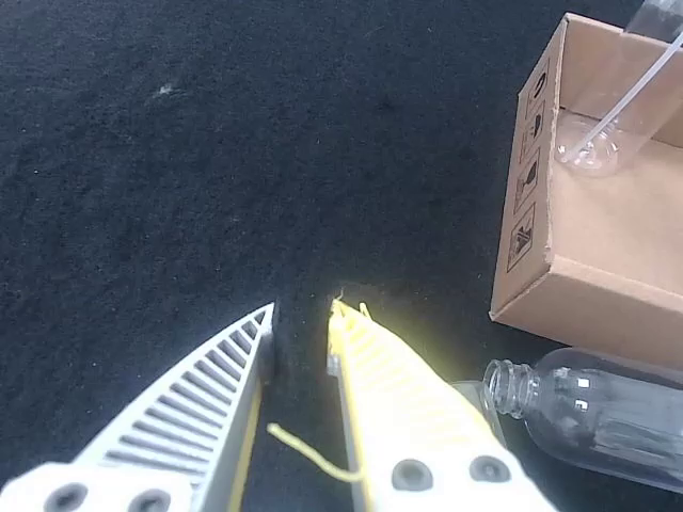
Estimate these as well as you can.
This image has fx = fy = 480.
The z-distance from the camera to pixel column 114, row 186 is 9 in.
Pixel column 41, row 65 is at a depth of 10 in.
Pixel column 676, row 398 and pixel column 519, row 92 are 7 in apart.
